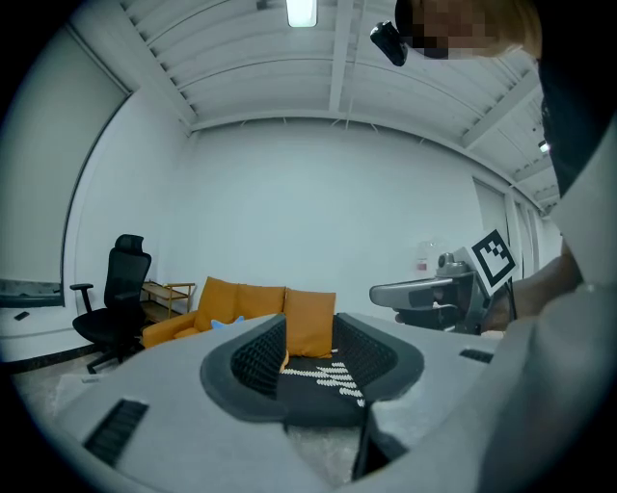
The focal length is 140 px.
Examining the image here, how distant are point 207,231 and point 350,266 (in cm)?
139.2

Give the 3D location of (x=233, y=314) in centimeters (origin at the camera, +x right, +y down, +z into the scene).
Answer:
(-60.1, 55.1, 99.4)

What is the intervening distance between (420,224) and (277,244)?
4.575 feet

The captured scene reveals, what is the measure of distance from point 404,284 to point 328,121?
6.502 feet

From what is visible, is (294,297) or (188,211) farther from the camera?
(188,211)

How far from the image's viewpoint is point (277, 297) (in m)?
1.073

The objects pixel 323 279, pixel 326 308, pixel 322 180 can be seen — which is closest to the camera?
pixel 326 308

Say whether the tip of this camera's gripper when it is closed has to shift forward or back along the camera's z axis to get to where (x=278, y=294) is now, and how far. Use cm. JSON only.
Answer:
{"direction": "forward", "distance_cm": 98.0}

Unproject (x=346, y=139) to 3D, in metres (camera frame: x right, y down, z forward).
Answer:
(0.395, -1.168, 1.392)

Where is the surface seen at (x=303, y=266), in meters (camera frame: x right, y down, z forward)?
(-0.065, 0.187, 1.205)

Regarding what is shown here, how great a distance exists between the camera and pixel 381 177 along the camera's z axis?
1316mm

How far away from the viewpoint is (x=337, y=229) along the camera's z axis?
124.7cm

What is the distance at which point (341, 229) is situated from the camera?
124.6 centimetres

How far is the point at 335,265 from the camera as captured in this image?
1202 millimetres

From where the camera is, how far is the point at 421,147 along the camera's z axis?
137.8 centimetres

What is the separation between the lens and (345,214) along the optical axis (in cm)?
126.6

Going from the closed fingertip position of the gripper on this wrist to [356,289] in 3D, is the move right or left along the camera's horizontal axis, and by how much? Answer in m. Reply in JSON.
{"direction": "right", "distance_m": 0.373}

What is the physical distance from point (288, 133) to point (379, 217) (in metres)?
1.355

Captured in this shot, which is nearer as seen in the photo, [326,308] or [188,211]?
[326,308]

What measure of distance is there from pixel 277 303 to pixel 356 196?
1.149 metres

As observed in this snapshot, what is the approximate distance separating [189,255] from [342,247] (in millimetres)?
1512

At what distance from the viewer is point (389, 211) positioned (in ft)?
4.151

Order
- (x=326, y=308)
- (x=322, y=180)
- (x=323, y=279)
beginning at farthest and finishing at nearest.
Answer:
(x=322, y=180) → (x=323, y=279) → (x=326, y=308)

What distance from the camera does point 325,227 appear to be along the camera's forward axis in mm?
1252

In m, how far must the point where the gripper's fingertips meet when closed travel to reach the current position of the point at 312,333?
1.002

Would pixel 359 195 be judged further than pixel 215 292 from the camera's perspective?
Yes

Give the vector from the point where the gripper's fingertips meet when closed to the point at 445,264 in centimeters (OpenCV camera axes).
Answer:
(18.1, -2.5, 5.0)
